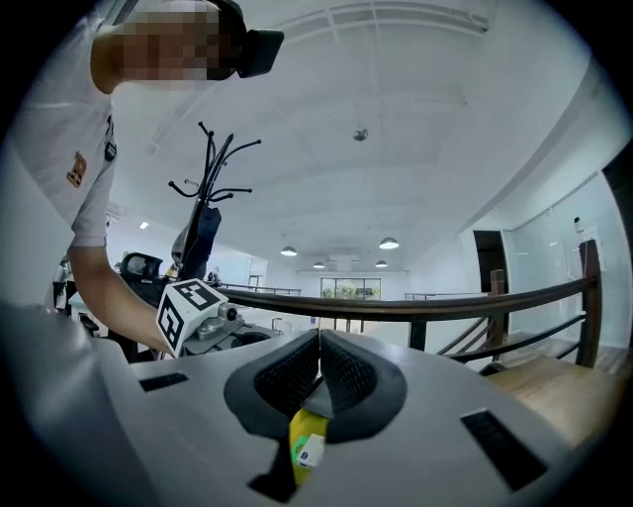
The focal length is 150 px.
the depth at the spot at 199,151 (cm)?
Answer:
approximately 233.9 centimetres
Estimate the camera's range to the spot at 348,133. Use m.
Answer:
approximately 2.351 metres
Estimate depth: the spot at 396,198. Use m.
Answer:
approximately 3.895 metres
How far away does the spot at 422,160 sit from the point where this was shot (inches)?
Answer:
approximately 105.3 inches
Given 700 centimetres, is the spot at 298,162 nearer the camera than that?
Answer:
yes
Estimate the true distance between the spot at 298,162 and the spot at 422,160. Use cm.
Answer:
approximately 288.8 centimetres
